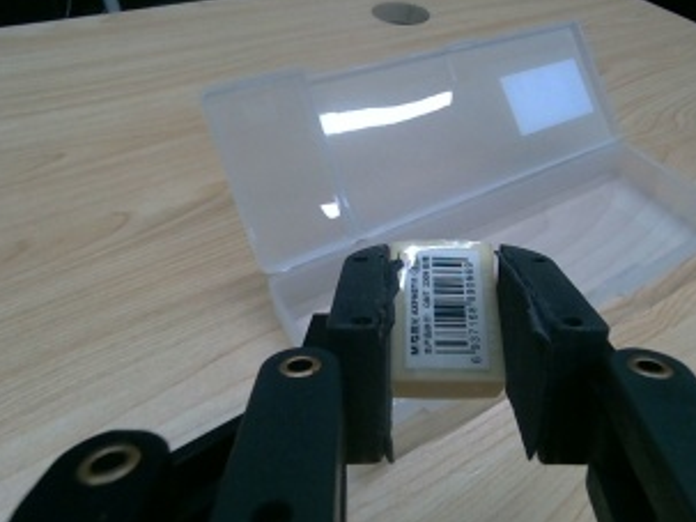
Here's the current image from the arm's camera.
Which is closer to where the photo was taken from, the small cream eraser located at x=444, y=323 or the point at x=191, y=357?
The small cream eraser located at x=444, y=323.

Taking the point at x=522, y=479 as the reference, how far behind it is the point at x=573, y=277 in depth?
60 mm.

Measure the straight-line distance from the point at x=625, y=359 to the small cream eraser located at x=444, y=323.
34 mm.

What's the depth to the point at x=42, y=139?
290 mm.

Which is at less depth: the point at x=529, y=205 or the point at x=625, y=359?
The point at x=625, y=359.

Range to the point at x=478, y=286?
100 mm.

